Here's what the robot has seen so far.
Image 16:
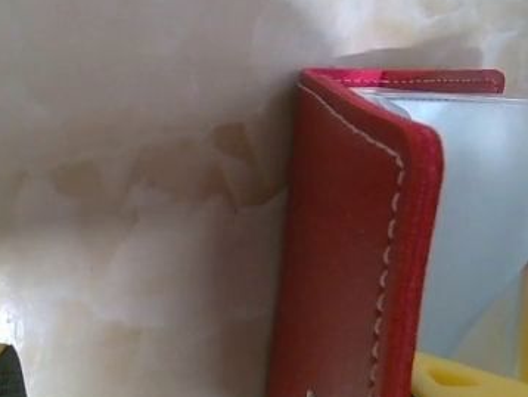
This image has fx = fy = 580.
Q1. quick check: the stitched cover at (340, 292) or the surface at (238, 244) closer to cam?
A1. The stitched cover at (340, 292)

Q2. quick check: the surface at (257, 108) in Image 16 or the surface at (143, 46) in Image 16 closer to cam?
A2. The surface at (143, 46) in Image 16

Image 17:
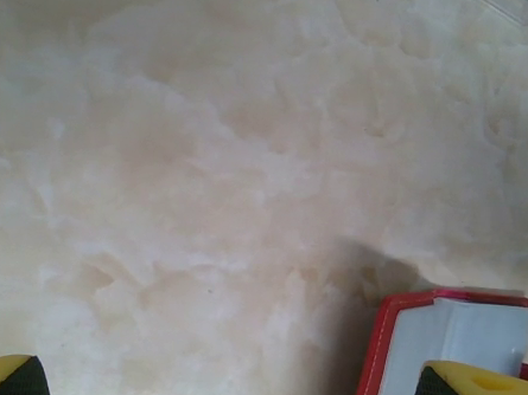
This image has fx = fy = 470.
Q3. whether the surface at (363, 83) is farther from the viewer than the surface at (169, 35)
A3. Yep

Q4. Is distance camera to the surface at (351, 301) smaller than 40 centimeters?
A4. Yep

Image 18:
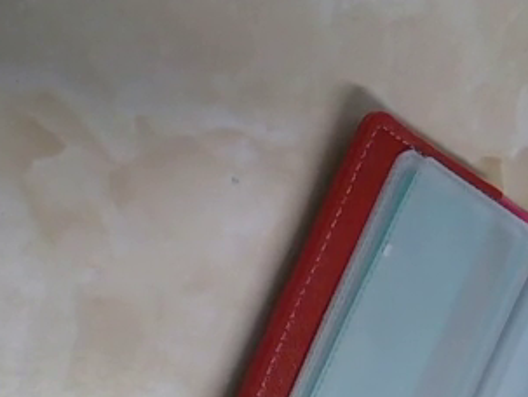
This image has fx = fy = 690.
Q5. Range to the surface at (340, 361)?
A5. 17.1 centimeters

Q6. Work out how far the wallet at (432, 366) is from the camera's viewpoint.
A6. 19.1 centimeters

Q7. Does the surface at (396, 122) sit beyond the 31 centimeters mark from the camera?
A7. Nope

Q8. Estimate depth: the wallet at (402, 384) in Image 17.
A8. 22.5 centimeters

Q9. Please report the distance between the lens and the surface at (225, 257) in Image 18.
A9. 16.0 centimeters

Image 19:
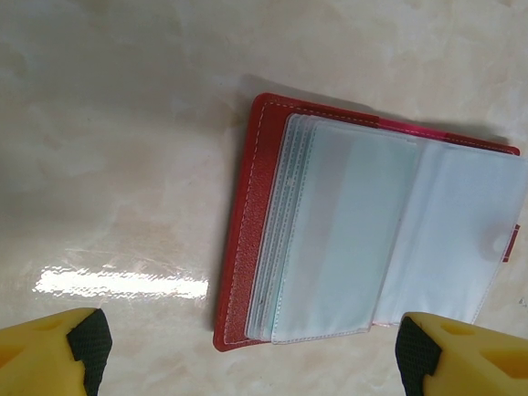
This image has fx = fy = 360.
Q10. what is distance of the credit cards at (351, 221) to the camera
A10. 15.0 centimeters

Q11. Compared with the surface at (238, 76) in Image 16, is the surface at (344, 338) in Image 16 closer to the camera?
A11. Yep

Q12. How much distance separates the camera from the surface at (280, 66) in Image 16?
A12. 12.9 centimeters

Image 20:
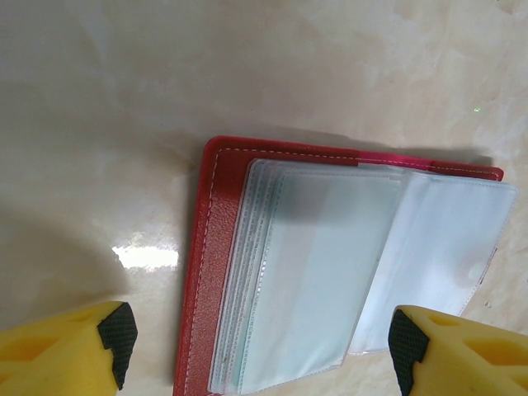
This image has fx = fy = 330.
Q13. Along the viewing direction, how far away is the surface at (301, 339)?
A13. 12.9 centimeters

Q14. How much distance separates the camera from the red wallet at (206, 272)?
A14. 10.5 centimeters

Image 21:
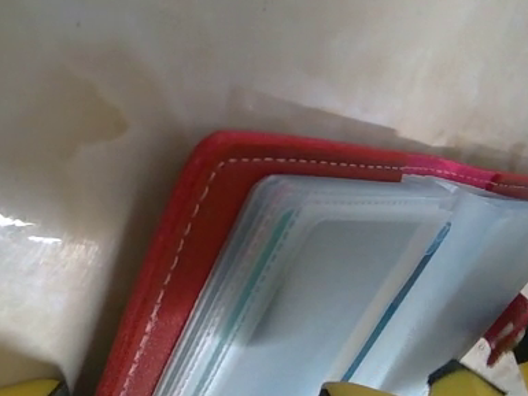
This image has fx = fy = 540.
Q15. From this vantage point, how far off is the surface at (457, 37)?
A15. 10.9 centimeters

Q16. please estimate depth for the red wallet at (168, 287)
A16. 7.9 centimeters

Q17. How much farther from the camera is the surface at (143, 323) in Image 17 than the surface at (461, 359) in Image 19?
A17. 11.1 centimeters

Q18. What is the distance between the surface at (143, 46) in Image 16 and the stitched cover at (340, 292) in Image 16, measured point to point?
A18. 5.6 centimeters

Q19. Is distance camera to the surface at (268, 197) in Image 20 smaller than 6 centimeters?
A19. Nope

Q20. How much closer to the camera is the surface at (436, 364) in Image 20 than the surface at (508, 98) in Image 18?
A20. 13.3 centimeters

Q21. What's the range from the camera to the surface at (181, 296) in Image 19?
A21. 14.1 centimeters

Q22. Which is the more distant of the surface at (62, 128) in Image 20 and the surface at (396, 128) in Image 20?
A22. The surface at (396, 128) in Image 20

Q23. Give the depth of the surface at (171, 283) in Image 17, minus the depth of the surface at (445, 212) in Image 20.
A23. 4.6 centimeters

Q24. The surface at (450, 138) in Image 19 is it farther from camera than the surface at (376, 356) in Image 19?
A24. Nope

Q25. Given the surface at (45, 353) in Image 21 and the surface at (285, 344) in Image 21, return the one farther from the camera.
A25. The surface at (285, 344) in Image 21

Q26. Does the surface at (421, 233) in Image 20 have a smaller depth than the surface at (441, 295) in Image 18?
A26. Yep

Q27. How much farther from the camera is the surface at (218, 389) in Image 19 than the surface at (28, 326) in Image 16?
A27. 6.1 centimeters

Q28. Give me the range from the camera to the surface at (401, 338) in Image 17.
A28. 21.9 centimeters

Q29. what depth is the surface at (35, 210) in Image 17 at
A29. 15.6 centimeters

